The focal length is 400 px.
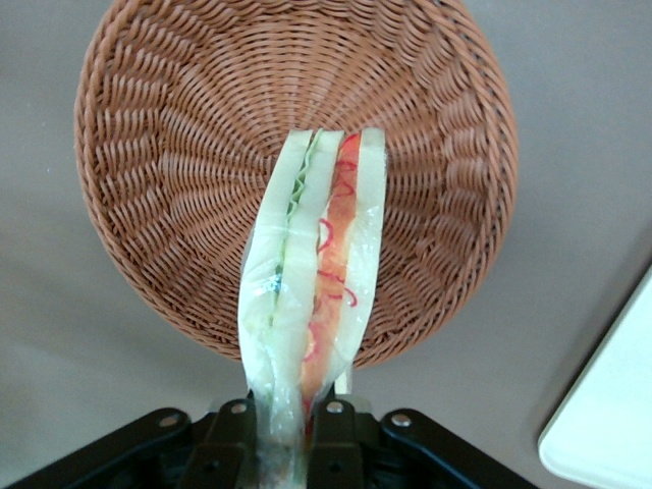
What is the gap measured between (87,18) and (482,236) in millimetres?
322

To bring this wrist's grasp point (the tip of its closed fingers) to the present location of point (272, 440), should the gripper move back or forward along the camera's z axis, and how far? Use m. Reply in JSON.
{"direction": "back", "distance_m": 0.038}

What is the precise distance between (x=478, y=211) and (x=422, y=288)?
71mm

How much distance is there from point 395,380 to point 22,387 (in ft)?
1.364

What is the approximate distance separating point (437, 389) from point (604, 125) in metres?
0.249

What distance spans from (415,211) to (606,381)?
0.222 meters

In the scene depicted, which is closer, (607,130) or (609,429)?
(607,130)

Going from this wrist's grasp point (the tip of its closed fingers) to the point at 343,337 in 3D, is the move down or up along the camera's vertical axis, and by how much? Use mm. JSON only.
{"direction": "up", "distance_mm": 22}

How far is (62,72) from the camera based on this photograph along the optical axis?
307 millimetres

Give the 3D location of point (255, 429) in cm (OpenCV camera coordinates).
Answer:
(-2.1, 5.2, 11.3)

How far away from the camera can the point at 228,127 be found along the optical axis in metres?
0.291

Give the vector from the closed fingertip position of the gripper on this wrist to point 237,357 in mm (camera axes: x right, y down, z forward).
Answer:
(-61, 34, 154)

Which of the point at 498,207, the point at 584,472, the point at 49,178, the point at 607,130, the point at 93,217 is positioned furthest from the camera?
the point at 584,472

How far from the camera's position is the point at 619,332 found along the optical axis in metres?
0.310

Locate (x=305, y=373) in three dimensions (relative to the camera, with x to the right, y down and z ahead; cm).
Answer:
(-0.8, 4.1, 13.1)

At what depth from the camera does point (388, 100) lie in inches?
10.48

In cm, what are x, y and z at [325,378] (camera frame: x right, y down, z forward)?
(-0.1, 4.3, 13.2)

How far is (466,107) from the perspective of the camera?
0.235 metres

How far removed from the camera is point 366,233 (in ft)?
0.496

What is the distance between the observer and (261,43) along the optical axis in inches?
10.48

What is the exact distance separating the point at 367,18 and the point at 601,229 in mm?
224

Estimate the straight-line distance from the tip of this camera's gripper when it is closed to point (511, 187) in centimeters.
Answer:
16.5

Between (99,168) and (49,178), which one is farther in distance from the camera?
(49,178)

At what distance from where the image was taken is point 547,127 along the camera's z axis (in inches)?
10.64

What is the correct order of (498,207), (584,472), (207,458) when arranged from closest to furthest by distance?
1. (207,458)
2. (498,207)
3. (584,472)

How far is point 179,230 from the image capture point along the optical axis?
0.329m

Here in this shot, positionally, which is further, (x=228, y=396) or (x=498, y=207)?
(x=228, y=396)
